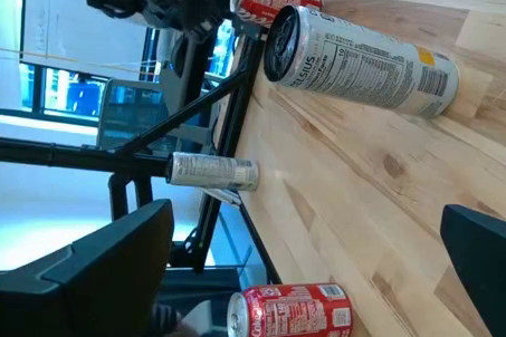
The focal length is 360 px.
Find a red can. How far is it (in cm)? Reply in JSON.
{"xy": [288, 318], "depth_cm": 34.8}
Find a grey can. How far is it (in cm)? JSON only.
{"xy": [197, 171], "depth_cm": 63.2}
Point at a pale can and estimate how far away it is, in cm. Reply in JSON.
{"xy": [331, 58], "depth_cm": 24.9}
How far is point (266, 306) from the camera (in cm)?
34.5
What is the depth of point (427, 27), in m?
0.343
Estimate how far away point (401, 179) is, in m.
0.349
